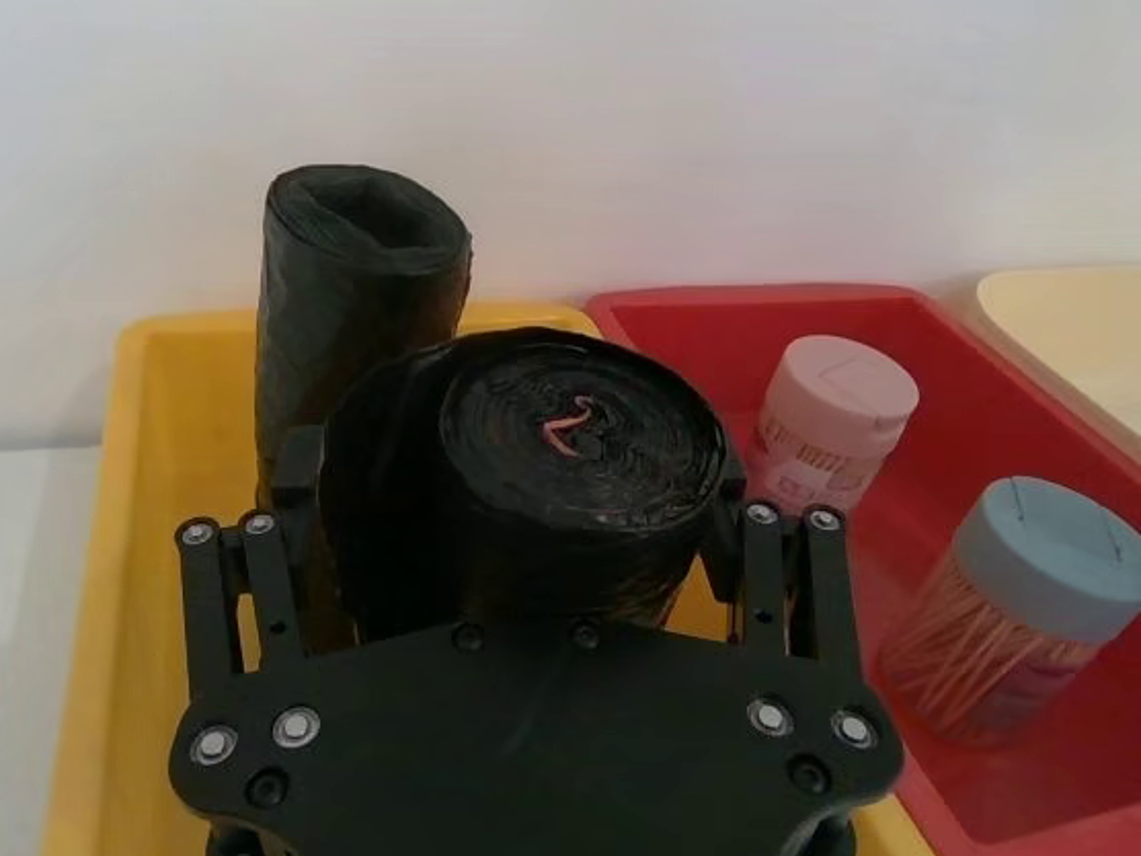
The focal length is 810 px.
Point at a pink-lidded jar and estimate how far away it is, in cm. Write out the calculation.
Pixel: (838, 407)
Edges: (766, 400), (888, 456)
Span in pixels = sqrt((888 - 766)^2 + (456 - 400)^2) = 134 px
Actual span: about 5.1 cm
Distance from the camera = focal length * actual span / span in pixels = 810 * 5.1 / 134 = 30.8 cm
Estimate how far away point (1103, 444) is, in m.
0.338
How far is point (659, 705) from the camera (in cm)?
11.3
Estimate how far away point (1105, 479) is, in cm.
33.2
